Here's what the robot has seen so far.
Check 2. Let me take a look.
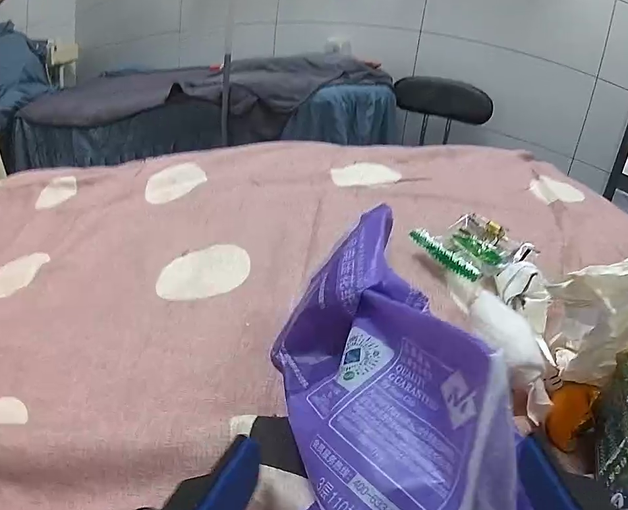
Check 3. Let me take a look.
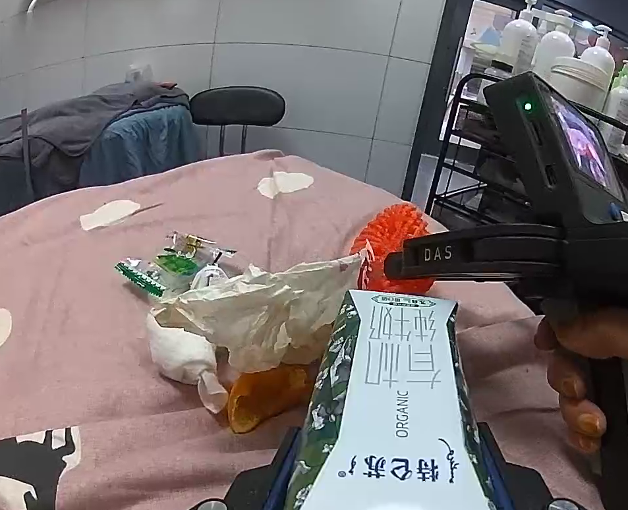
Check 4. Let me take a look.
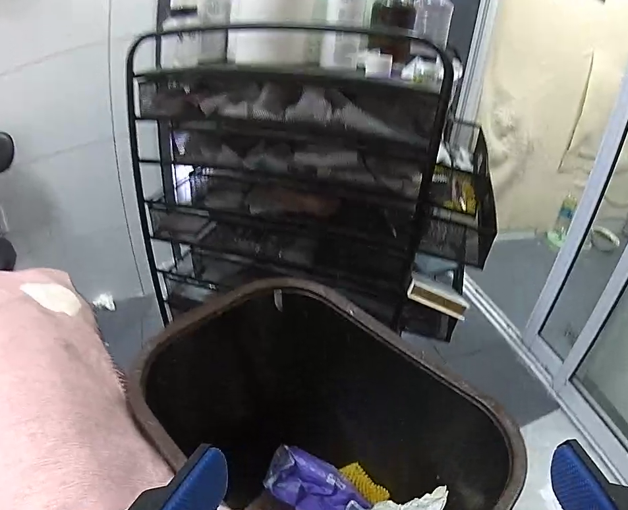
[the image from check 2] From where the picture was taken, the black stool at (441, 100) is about 115.7 cm away.
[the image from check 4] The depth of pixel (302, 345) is 41.2 cm.
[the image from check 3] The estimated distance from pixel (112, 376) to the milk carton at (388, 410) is 19.8 cm.
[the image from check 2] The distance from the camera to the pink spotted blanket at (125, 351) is 21.1 cm.
